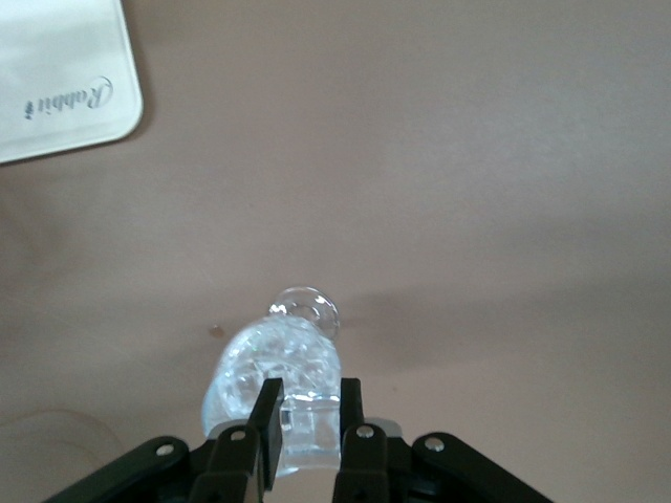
- From the spot at pixel (324, 72), how far is the spot at pixel (403, 111) in cm? Reply in plain English.
- Somewhere around 8.3 cm.
- From the spot at pixel (646, 367), how far is the spot at pixel (104, 473) in cm? Reply in plain English.
- Somewhere around 47.1 cm.
- From the spot at pixel (34, 137), how far is the spot at pixel (150, 55) in cm? Reply in plain English.
- Somewhere around 14.1 cm.
- What's the depth to the spot at pixel (150, 55) in cm? Reply in plain English.
- Roughly 38.6 cm.
- Depth estimate for the spot at pixel (104, 473), please. (in cm) Reply in plain English.
- Close to 10.0 cm.
- Looking at this photo, what's the depth of the spot at pixel (34, 137) in cm? Reply in plain English.
- Somewhere near 39.4 cm.
- What depth does the camera see the spot at pixel (41, 479) at in cm? Reply in plain English.
- Roughly 42.2 cm from the viewpoint.
- Say the depth of the spot at pixel (324, 72). (in cm) Reply in plain English.
- About 38.4 cm.
